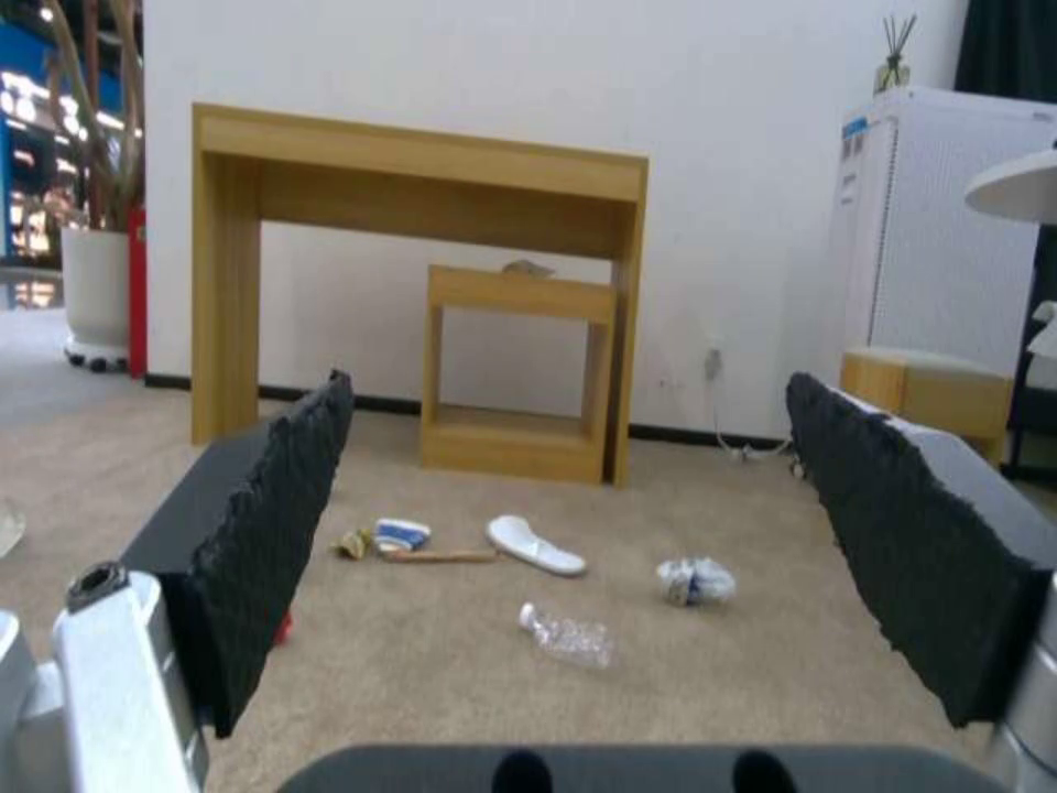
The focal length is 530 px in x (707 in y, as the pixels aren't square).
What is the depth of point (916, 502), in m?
0.091
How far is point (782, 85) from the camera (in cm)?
221.5
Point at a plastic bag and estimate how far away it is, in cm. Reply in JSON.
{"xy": [692, 582], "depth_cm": 105.4}
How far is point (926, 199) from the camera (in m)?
1.641
